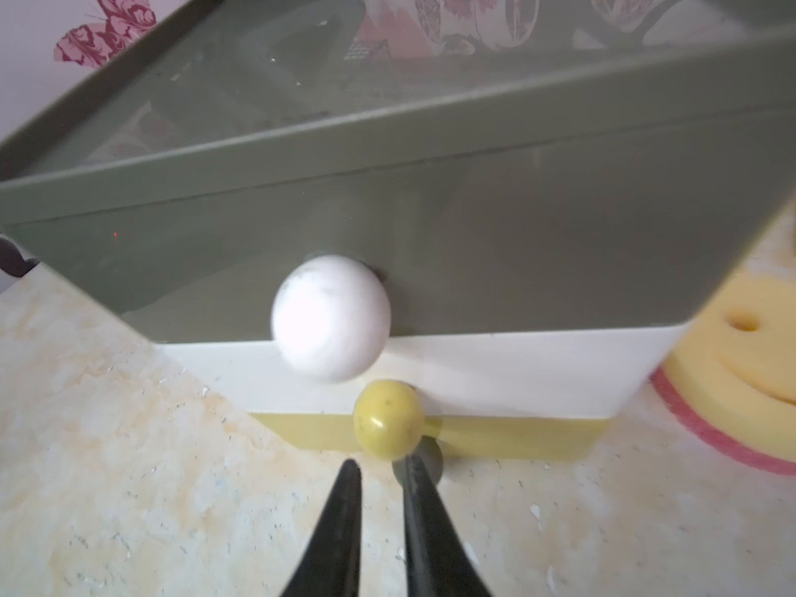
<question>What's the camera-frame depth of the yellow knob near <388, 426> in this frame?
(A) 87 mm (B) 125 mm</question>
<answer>B</answer>
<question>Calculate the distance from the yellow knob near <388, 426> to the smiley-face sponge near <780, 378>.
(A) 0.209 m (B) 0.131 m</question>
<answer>A</answer>
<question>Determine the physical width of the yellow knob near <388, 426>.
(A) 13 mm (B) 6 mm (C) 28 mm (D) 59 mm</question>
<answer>C</answer>
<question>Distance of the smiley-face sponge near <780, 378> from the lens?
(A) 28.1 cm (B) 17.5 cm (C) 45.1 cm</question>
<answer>B</answer>
